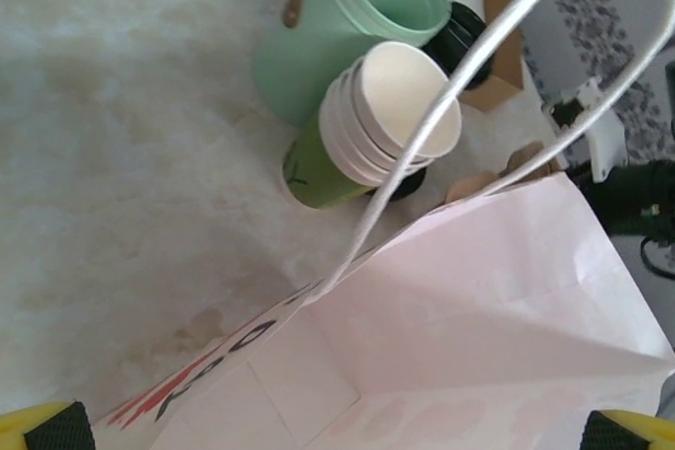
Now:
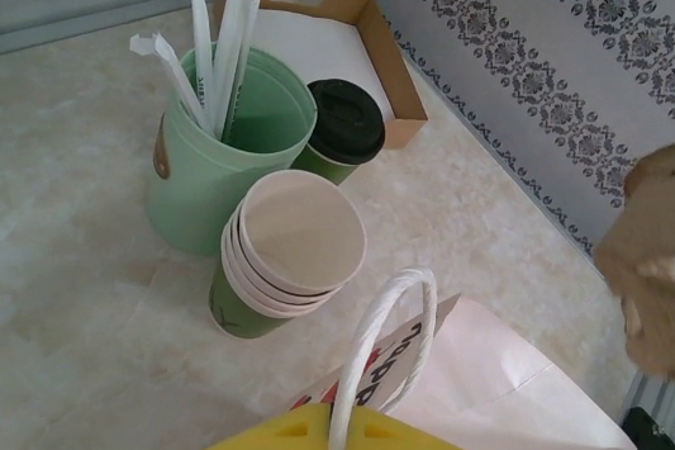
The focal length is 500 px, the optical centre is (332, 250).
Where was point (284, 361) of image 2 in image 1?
[327, 241]
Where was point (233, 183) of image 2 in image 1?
[351, 47]
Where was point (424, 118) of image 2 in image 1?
[520, 87]
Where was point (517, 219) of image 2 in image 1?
hidden
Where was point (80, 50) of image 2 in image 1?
out of view
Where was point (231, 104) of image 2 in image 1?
out of view
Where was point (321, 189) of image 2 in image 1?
[432, 77]
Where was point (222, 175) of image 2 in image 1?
[348, 33]
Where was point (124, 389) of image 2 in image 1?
[187, 201]
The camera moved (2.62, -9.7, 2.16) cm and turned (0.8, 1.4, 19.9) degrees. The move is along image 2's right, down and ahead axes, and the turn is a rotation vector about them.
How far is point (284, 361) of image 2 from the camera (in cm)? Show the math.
Same point in image 1: (327, 241)
Lens distortion: small
Corrected for the turn = (327, 241) rotated by (-0.8, -1.4, -19.9) degrees = (313, 252)
Shift in y = 252 − 361 = -109 px
Pixels from centre = 252 − 250 = 2 px
Depth = (focal length × move down − pixels from centre × move ahead) / shift = (500 × (-9.7) − 2 × 2.16) / (-109) = (-4850 − 4.32) / (-109) = -4854.32 / (-109) = 44.5 cm
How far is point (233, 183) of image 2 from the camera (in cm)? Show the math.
Same point in image 1: (351, 47)
Lens distortion: small
Corrected for the turn = (351, 47) rotated by (-0.8, -1.4, -19.9) degrees = (270, 62)
Shift in y = 62 − 183 = -121 px
Pixels from centre = 62 − 250 = -188 px
Depth = (focal length × move down − pixels from centre × move ahead) / shift = (500 × (-9.7) − (-188) × 2.16) / (-121) = (-4850 − (-406.08)) / (-121) = -4443.92 / (-121) = 36.7 cm
